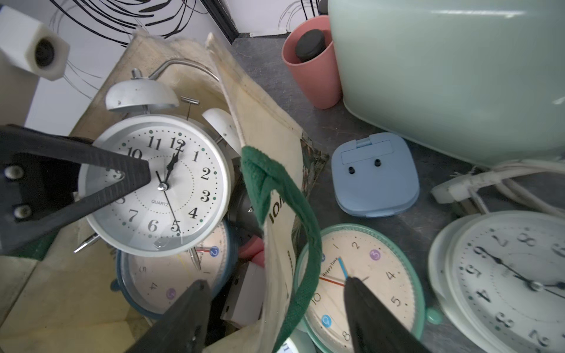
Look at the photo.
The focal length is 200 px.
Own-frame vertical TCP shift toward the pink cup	Up.
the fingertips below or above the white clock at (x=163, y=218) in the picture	Below.
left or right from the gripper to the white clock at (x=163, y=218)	Left.
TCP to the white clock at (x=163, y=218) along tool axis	0.066 m.
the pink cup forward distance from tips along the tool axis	0.232 m.
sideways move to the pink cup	Right by 0.049 m.
